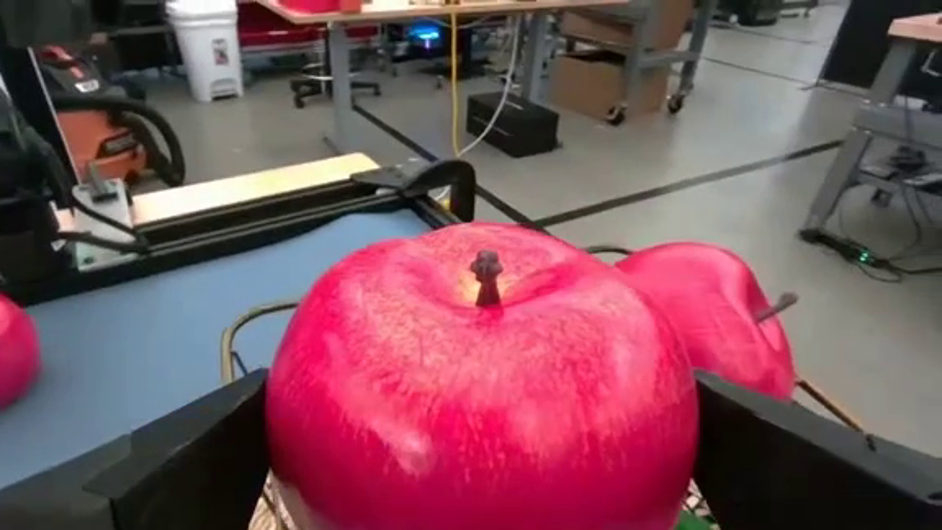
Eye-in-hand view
range to the glossy red apple at <479, 421> from gripper tips:
4.1 cm
